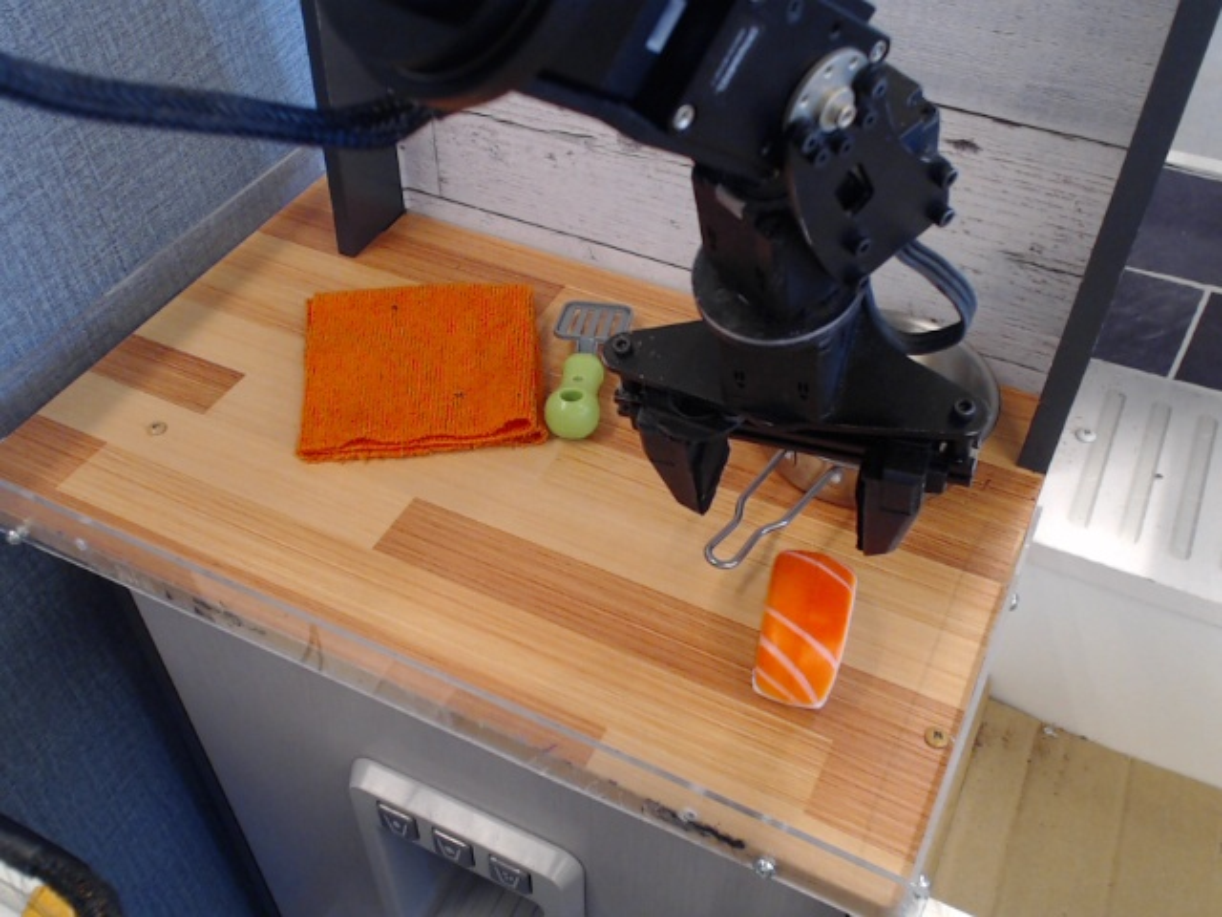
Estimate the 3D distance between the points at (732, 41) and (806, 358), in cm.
10.4
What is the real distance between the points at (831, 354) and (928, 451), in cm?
4.6
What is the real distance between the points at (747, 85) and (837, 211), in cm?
4.2
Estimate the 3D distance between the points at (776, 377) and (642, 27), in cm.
12.3
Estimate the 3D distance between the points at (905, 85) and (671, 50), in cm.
7.9
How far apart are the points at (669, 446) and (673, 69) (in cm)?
15.4
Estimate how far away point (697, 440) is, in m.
0.326
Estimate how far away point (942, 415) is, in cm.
29.1
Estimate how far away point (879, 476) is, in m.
0.305
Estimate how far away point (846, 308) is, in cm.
25.7
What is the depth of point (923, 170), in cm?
23.4
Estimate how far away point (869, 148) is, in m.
0.217
